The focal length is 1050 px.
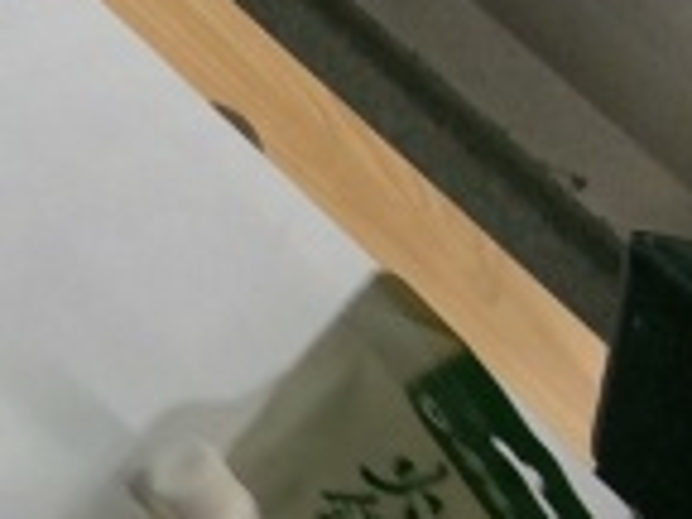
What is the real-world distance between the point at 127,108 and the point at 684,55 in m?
1.613

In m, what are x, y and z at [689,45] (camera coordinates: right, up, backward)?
(0.567, 0.368, -1.948)

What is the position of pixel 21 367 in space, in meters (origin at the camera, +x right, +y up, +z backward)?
(-0.124, -0.042, -0.389)

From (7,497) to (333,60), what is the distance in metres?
1.196

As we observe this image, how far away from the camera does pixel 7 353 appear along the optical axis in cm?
38.9

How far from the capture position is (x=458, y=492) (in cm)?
31.8

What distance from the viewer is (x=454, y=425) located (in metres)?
0.305

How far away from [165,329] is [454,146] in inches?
44.75

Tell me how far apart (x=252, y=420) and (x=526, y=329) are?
24.7 centimetres

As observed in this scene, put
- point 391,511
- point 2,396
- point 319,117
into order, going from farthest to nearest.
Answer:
point 319,117
point 2,396
point 391,511

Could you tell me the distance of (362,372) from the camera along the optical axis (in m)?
0.328

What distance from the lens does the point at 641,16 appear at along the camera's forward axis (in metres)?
1.925

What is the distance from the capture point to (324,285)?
48.6cm

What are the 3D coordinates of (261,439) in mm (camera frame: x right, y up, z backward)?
(-28, -59, -346)

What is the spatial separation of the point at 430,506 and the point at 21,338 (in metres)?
0.169

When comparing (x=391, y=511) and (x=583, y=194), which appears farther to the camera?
(x=583, y=194)

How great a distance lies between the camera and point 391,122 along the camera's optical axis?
149.4 cm

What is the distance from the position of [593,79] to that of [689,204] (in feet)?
0.783

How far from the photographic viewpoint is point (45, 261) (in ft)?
1.364

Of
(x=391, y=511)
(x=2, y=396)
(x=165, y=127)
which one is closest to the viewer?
(x=391, y=511)

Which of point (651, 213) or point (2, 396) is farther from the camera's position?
point (651, 213)

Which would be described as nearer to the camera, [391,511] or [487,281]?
[391,511]

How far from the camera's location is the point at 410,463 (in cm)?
32.7
